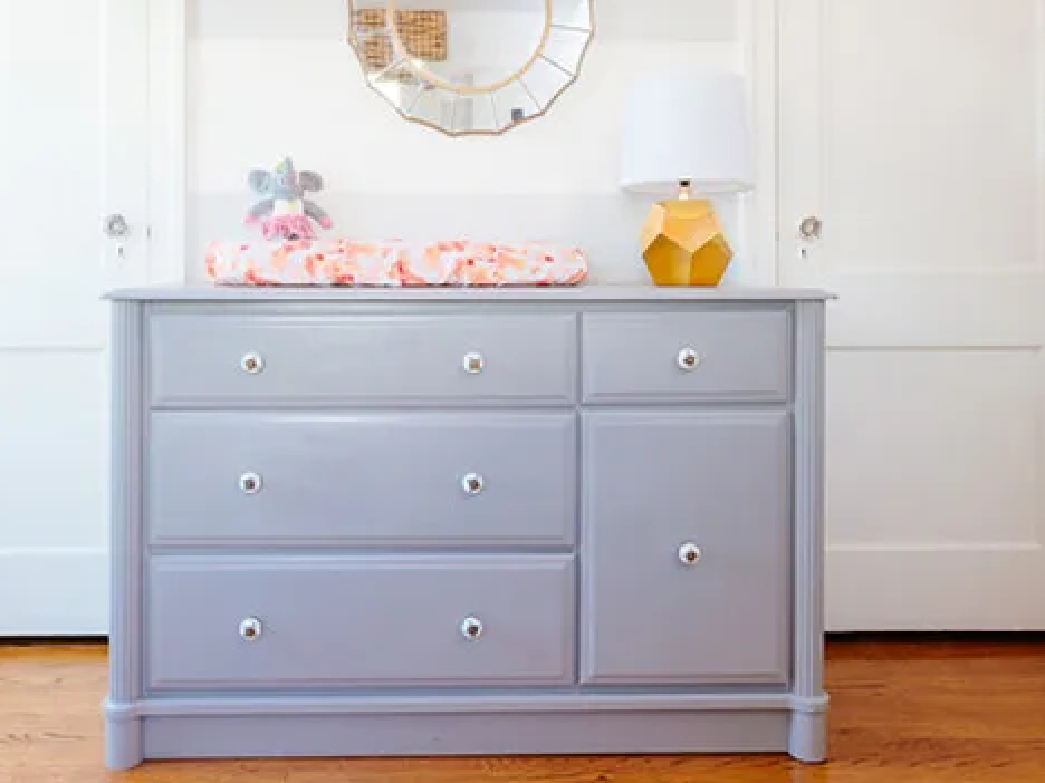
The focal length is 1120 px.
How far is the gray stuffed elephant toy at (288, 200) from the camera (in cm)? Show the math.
Opposite edges: (244, 221), (331, 221)
Physical size ≈ 21.1 cm
Size in the image = 331 - 244 = 87 px
Distance from the camera = focal length × physical size / size in the image = 1120 × 21.1 / 87 = 271.6 cm
